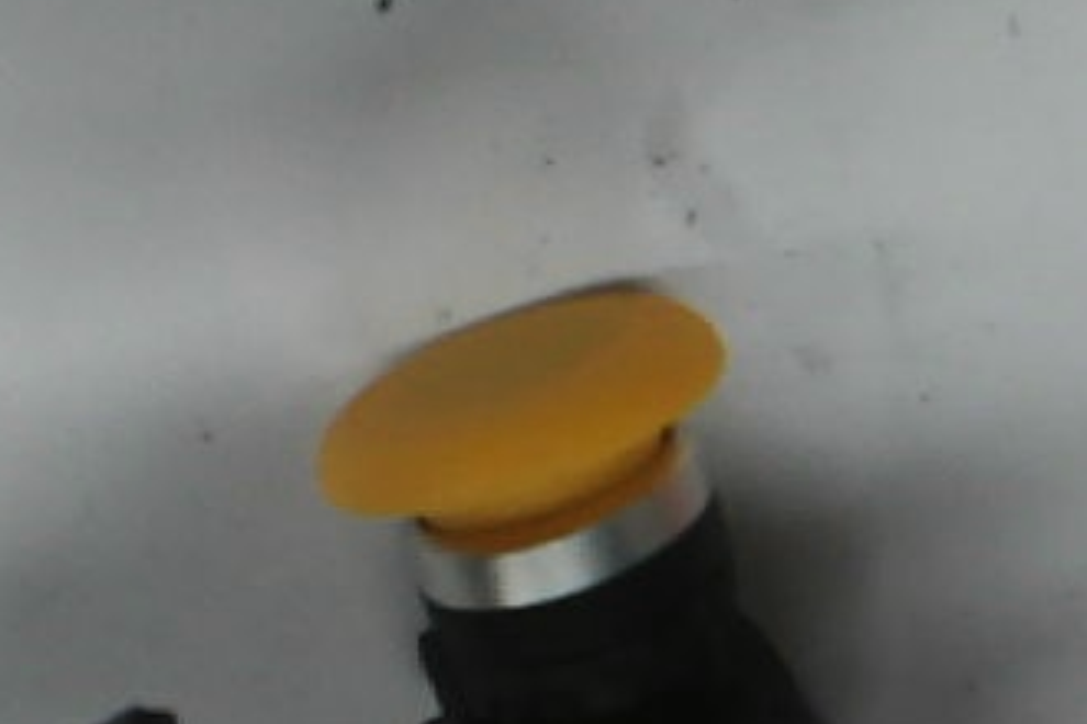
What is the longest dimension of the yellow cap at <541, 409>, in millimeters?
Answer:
Around 39 millimeters, longest side.
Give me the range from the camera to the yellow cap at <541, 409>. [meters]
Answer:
Looks like 0.143 meters.
